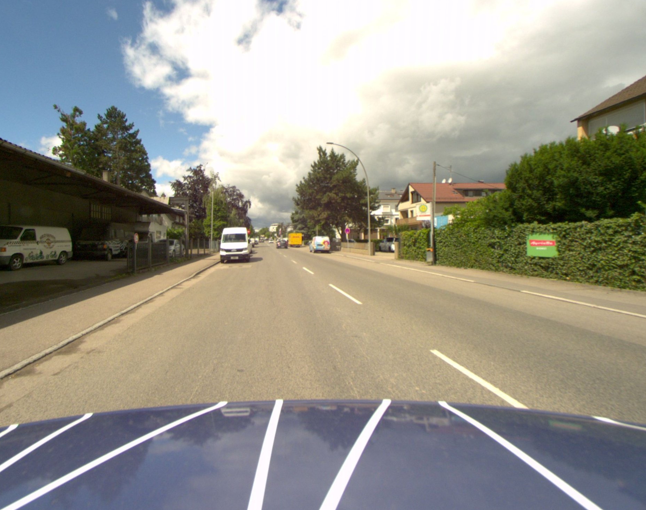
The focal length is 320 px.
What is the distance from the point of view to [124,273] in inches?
510

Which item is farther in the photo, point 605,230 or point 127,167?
point 127,167

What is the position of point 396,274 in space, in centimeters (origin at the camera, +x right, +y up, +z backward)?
(305, -81, -1458)

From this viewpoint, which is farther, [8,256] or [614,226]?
[8,256]

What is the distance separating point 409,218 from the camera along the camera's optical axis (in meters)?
52.4

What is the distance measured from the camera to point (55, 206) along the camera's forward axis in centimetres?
1608

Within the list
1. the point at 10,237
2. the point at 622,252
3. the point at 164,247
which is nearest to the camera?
the point at 622,252

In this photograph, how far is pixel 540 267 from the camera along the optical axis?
39.9 ft

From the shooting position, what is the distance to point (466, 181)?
54164mm

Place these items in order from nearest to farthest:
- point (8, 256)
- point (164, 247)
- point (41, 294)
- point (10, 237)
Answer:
point (41, 294) → point (8, 256) → point (10, 237) → point (164, 247)

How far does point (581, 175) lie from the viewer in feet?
34.5

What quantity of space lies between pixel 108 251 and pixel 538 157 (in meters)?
21.2

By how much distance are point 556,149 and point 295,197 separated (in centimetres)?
3073

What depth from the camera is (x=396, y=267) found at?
1838 centimetres

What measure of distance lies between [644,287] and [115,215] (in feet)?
94.1

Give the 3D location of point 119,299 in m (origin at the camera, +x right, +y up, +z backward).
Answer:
(-5.84, -1.27, -8.39)

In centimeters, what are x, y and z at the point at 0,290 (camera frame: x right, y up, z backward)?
(-941, -104, -806)

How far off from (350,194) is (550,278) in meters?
25.8

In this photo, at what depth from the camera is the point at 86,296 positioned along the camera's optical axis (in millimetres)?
8335

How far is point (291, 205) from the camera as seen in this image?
242ft

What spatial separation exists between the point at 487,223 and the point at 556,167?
3.68 metres

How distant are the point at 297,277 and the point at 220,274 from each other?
4.94 m
